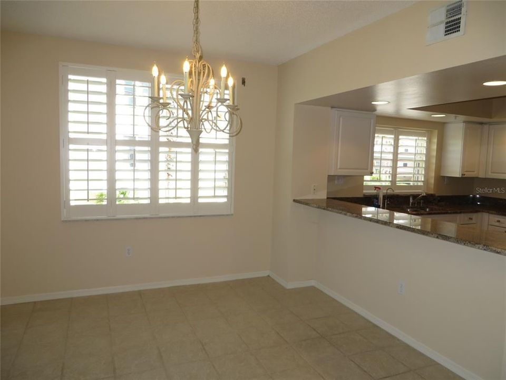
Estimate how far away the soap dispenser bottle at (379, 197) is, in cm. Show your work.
Edges: (378, 186), (378, 207)
Actual span: about 28.5 cm
Span in pixels = 207 - 186 = 21 px
Focal length: about 360 px
Depth = focal length * actual span / span in pixels = 360 * 28.5 / 21 = 488.6 cm
